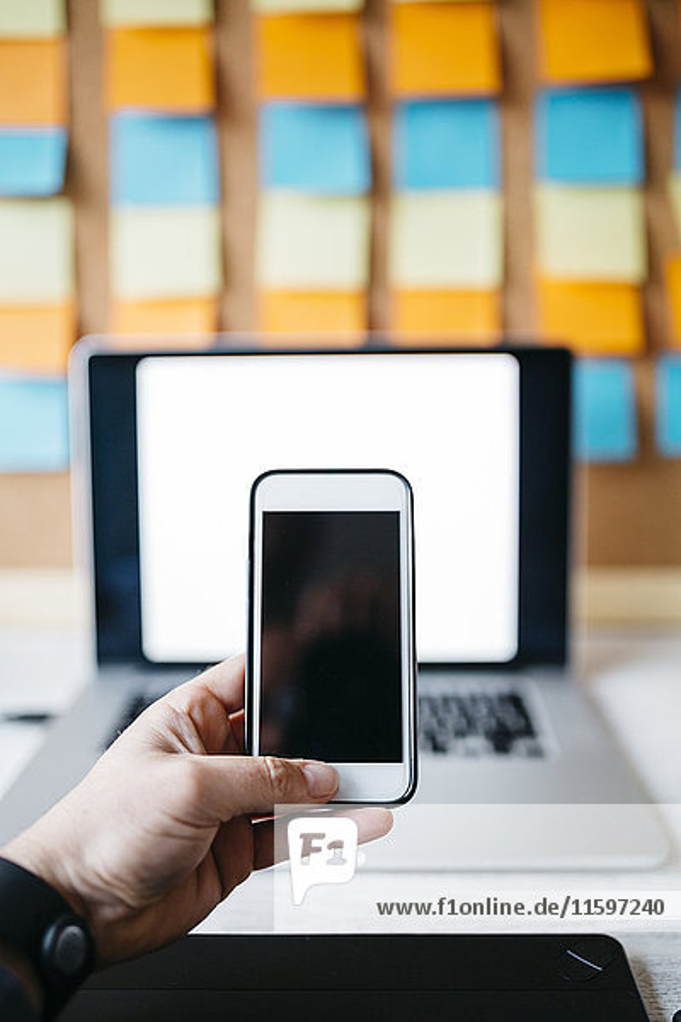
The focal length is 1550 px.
Prompt: Distance from camera: which is greater, the smartphone or the laptop keyboard at pixel (x=443, y=723)?
Response: the laptop keyboard

Prompt: how wide would u say the blue sticky note at pixel (x=315, y=149) is
Measure in centimetres.
Response: 7.8 centimetres

Prompt: Judging by the image, how wide do you think the smartphone is in centimetres?
Response: 7.6 centimetres

